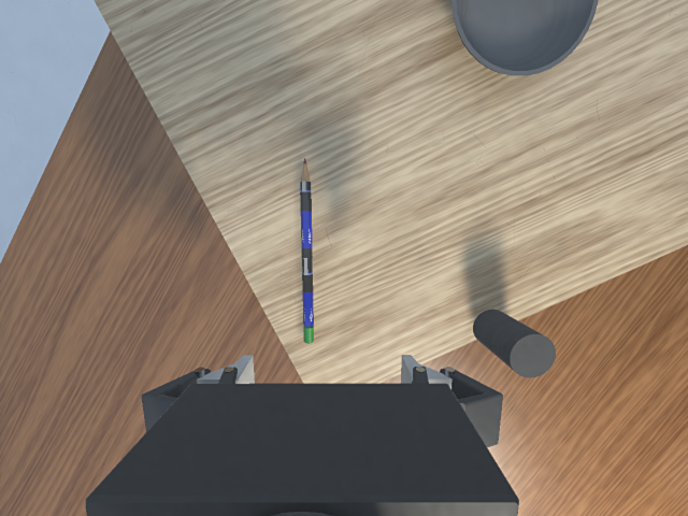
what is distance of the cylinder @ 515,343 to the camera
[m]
Approx. 0.177 metres.
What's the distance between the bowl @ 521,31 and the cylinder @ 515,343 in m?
Approx. 0.220 metres.
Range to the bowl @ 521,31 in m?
Approx. 0.188 metres.
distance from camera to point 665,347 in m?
Approx. 0.235 metres.
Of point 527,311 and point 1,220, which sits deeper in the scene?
Point 1,220.
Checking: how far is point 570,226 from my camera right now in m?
Approx. 0.215 metres.
